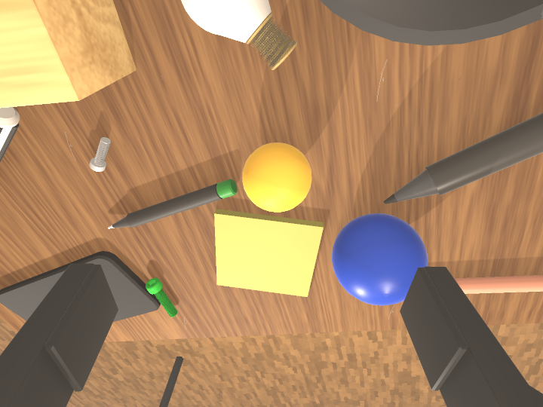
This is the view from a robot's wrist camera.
The distance from the fingertips to the ball near (277, 177) is 7.0 centimetres.
In the gripper's forward direction, the gap from the tips to the pen near (179, 204) measures 10.5 centimetres.
Only counting the approach direction, pixel (378, 261) is forward of the fingertip plane by 5.1 centimetres.
The tile near (265, 252) lies ahead of the gripper tips, along the gripper axis, by 10.3 centimetres.
